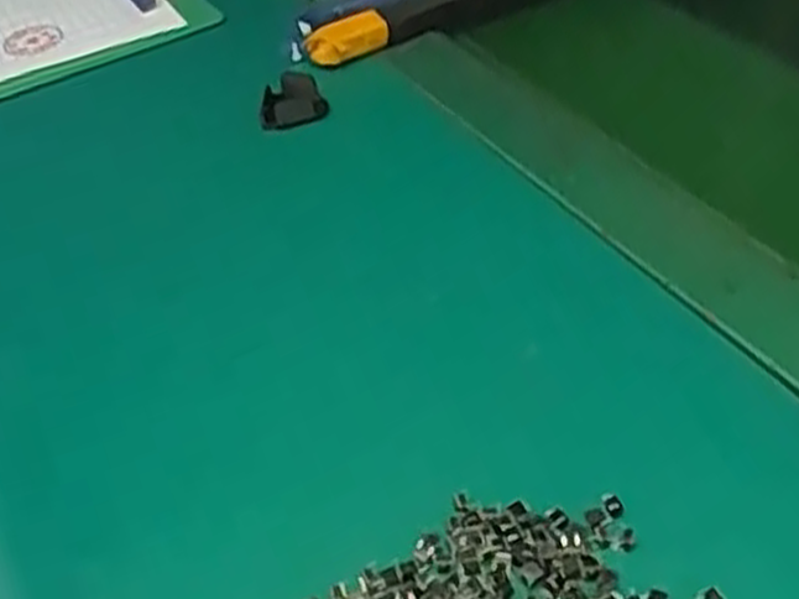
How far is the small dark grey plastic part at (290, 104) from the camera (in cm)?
58.6
